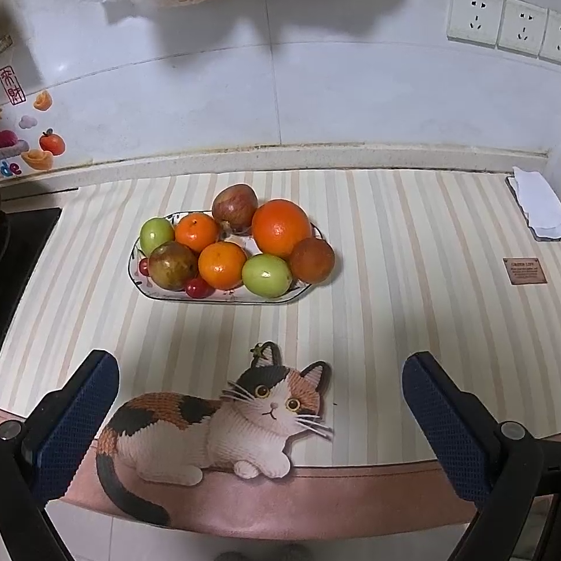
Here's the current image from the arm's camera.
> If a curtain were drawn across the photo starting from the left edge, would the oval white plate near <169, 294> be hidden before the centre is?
yes
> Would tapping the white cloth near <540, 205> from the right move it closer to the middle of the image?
yes
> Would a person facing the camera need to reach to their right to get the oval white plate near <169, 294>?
yes
